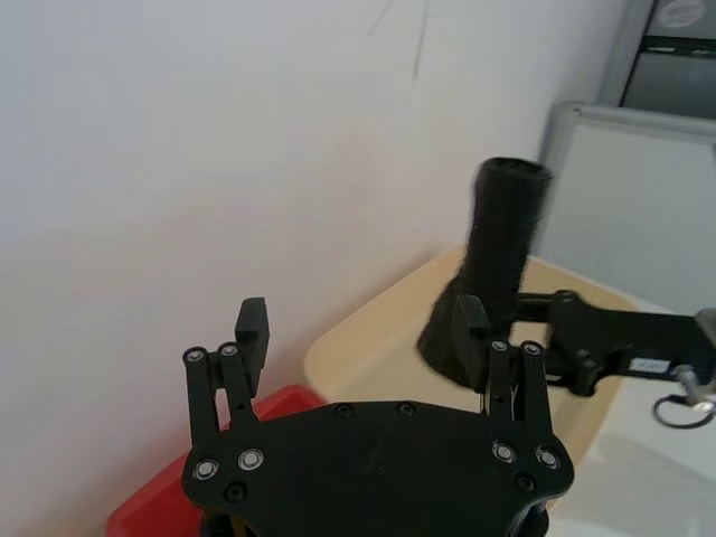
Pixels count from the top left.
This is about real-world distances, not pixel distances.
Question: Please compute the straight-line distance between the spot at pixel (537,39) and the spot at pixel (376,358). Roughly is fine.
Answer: 57 centimetres

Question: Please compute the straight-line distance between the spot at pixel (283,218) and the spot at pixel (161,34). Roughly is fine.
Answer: 18 centimetres

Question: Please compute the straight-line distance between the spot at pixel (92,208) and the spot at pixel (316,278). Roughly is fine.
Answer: 25 centimetres

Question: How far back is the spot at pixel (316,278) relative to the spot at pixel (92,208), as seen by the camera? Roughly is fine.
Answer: 21 centimetres

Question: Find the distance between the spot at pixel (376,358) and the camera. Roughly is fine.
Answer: 57 centimetres

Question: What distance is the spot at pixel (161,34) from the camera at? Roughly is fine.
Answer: 26 centimetres

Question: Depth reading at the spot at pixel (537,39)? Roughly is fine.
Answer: 71 centimetres

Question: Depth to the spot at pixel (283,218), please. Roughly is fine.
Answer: 41 centimetres

